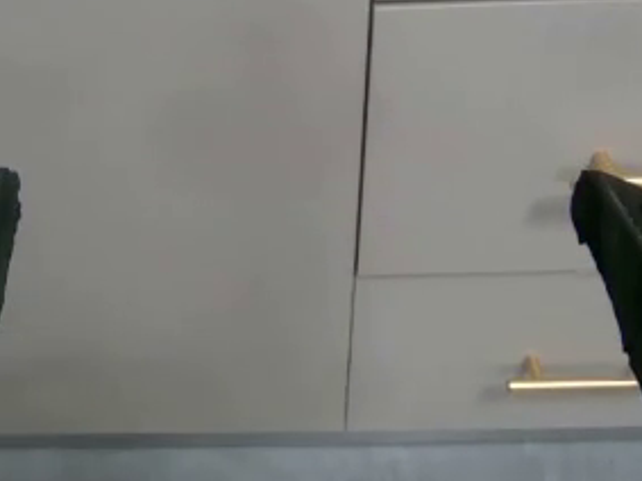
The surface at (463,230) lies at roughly 0.501 metres from the camera.
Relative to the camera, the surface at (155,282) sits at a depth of 0.523 metres.
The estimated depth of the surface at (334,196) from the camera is 0.472 metres.
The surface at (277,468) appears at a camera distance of 0.716 metres.
